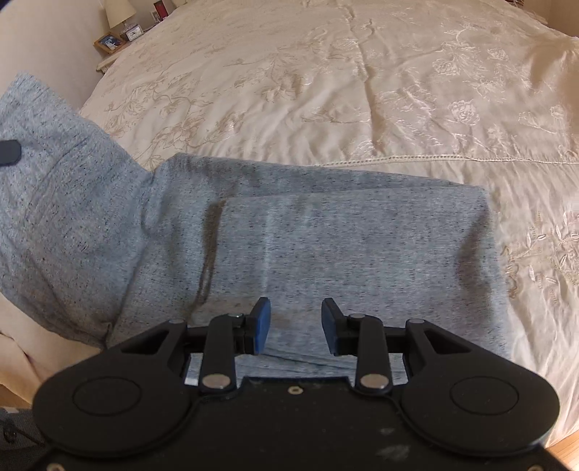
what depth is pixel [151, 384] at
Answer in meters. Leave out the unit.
0.050
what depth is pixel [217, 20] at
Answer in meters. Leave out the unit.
0.685
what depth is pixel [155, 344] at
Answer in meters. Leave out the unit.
0.074
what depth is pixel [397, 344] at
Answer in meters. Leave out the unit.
0.085
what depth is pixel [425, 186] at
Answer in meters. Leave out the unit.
0.237
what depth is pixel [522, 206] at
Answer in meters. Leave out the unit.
0.218
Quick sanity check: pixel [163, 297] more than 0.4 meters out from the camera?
no
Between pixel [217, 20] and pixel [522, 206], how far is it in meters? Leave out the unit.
1.005
